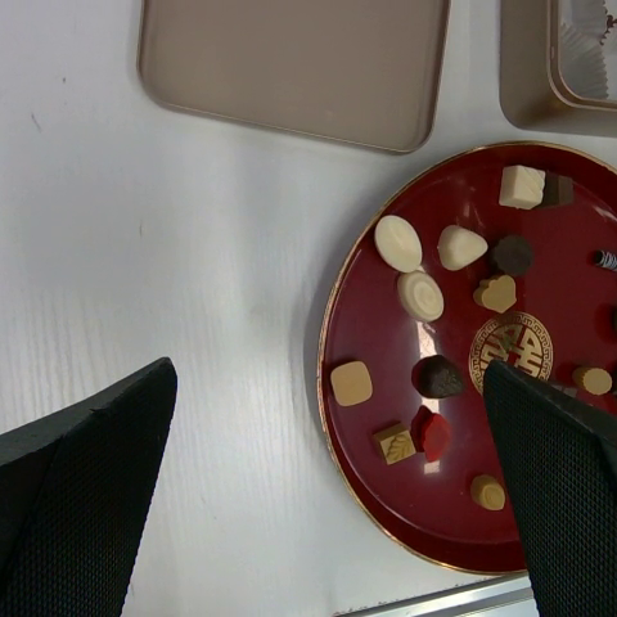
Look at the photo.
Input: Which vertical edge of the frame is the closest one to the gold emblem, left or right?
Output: Right.
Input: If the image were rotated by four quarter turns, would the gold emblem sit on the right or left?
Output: Right.
